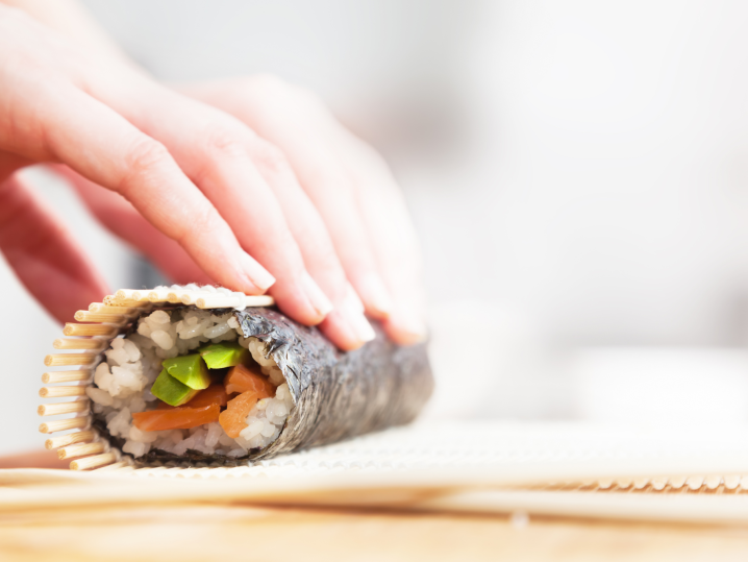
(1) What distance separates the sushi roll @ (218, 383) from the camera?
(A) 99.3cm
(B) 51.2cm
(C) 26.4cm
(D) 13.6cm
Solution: C
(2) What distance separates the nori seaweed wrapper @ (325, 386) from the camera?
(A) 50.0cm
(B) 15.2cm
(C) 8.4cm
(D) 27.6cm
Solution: D
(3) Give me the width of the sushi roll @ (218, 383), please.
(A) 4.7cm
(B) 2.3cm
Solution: A
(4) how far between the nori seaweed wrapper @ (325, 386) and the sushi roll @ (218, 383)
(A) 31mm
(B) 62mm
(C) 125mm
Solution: A
